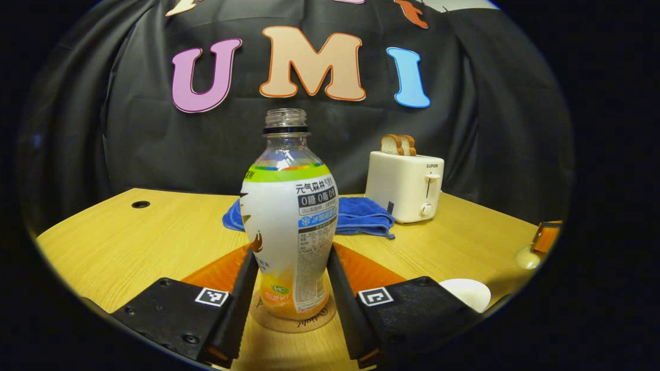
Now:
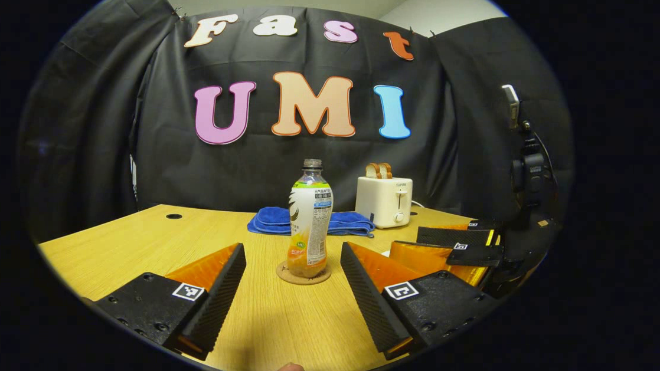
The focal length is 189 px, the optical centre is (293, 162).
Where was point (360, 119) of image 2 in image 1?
[371, 81]
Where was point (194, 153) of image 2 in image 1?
[170, 125]
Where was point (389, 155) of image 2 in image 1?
[405, 127]
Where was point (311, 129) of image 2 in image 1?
[311, 90]
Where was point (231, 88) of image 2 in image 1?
[213, 47]
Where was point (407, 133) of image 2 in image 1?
[427, 102]
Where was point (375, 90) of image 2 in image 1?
[388, 52]
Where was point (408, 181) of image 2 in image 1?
[440, 161]
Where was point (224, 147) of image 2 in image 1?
[204, 116]
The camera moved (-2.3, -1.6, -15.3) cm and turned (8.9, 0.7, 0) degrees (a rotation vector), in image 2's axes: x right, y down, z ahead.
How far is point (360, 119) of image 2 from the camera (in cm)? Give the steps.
Match in image 1: (371, 81)
Lens distortion: too large to triangulate
Estimated depth ≈ 77.8 cm
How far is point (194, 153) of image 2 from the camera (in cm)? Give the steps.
Match in image 1: (170, 125)
Lens distortion: too large to triangulate
Estimated depth ≈ 70.7 cm
